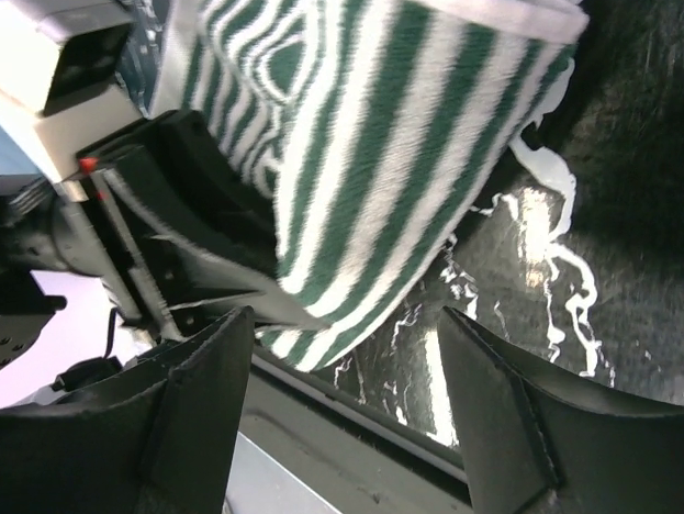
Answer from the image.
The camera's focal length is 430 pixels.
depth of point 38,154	0.172 m.
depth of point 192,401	0.092 m.
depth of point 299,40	0.186 m.
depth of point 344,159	0.147 m.
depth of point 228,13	0.210 m.
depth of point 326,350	0.223 m.
